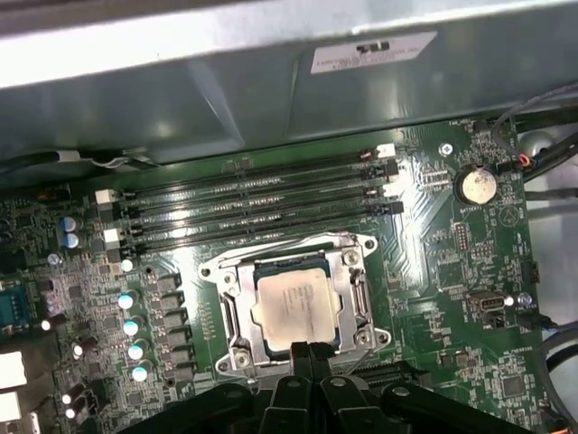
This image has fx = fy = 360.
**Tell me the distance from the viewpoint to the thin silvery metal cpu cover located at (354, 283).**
20.0 centimeters

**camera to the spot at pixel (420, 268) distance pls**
20.7 centimeters

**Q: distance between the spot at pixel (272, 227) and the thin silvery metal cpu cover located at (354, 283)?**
5.6 centimeters

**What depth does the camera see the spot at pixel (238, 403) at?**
10.0 centimeters

